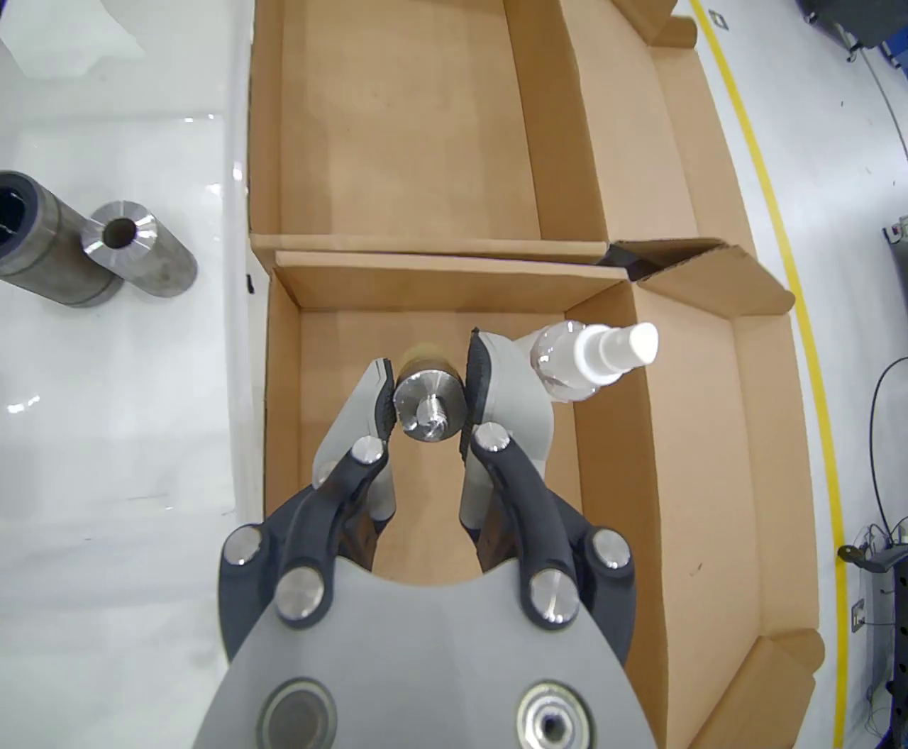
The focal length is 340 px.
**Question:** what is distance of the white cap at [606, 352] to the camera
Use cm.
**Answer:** 13.1

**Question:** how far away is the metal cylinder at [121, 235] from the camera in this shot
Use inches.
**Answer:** 6.9

